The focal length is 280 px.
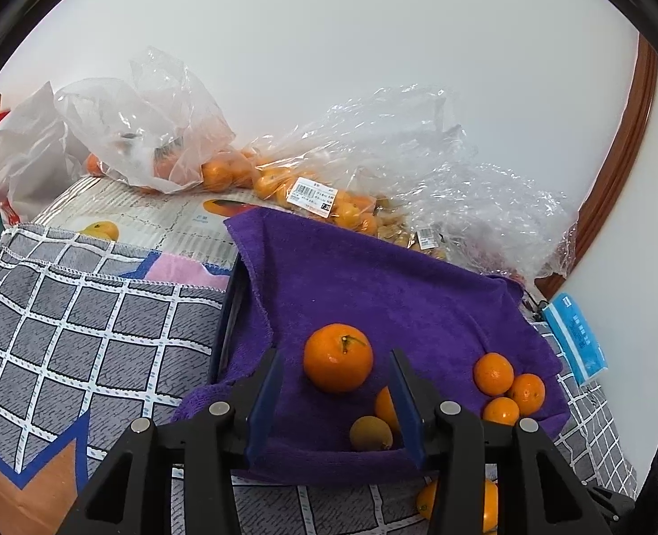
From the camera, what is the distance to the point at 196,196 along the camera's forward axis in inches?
11.27

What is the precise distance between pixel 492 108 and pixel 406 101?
0.678 ft

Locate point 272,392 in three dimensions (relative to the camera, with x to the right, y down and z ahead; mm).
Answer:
(-21, 44, 90)

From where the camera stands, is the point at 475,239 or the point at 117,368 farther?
the point at 475,239

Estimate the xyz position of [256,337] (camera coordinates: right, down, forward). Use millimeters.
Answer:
(-44, 42, 161)

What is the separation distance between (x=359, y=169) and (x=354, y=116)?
7.1cm

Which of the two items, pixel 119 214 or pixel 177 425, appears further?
pixel 119 214

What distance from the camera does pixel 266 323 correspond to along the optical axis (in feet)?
0.537

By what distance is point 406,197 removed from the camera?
0.357 m

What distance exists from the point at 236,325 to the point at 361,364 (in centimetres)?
8.0

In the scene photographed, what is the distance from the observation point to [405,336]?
227mm

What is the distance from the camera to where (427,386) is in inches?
3.48

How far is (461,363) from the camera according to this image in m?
0.224

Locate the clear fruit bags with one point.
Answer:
[339,167]

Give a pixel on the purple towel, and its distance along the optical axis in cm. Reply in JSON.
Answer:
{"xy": [375, 288], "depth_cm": 26.6}

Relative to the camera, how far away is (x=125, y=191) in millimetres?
247

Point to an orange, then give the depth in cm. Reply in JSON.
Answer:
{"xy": [338, 357], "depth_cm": 14.6}

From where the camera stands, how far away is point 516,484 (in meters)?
0.042

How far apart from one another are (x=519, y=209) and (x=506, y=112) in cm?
21.6

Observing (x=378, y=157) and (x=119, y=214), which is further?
(x=378, y=157)
